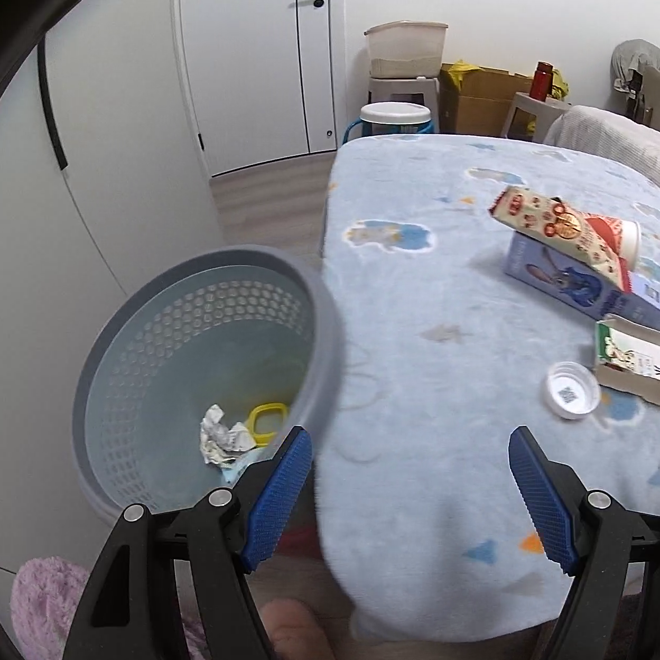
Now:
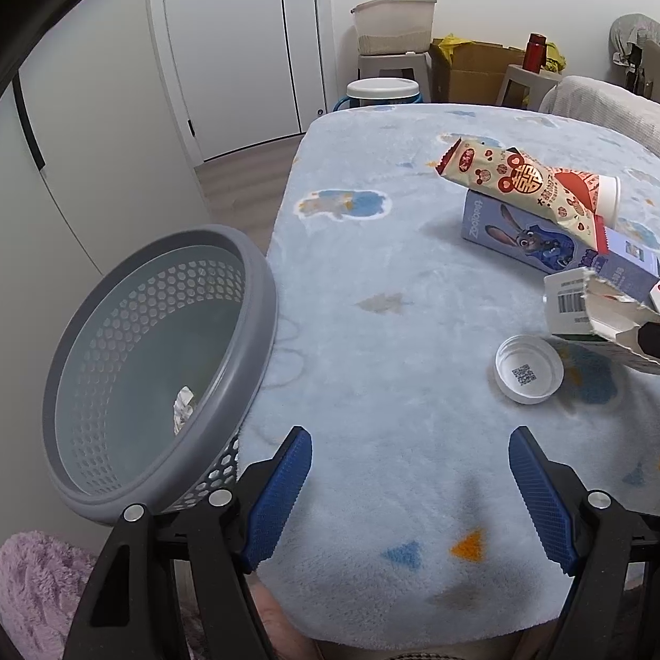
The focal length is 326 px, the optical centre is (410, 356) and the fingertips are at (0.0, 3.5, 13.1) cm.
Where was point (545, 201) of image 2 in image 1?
[582, 247]
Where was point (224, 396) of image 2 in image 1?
[309, 415]
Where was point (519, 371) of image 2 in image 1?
[564, 392]
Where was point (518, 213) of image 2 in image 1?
[557, 256]
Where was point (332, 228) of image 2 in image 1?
[384, 259]
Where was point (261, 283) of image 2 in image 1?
[330, 308]
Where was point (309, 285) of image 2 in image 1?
[371, 313]
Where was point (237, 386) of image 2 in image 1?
[320, 406]
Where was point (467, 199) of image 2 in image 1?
[514, 240]
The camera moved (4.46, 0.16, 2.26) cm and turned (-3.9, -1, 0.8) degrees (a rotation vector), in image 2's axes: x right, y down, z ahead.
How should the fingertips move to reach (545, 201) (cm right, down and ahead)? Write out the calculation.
In image 1: (582, 247)
Lens distortion: too large to triangulate
Depth by eye: about 17.4 cm
Right of the camera: about 8.4 cm
Down from the camera: about -9.7 cm
From the fingertips = (right, down, depth) - fingertips = (8.4, -9.7, 17.4) - (0.0, 3.5, 13.1) = (8.4, -13.2, 4.3) cm
Between the fingers? no
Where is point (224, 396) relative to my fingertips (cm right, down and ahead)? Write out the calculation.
In image 1: (309, 415)
Lens distortion: too large to triangulate
Depth by eye: about 14.9 cm
Right of the camera: about -9.7 cm
Down from the camera: about 2.1 cm
From the fingertips = (right, down, depth) - fingertips = (-9.7, 2.1, 14.9) - (0.0, 3.5, 13.1) = (-9.7, -1.4, 1.8) cm
Between the fingers? no
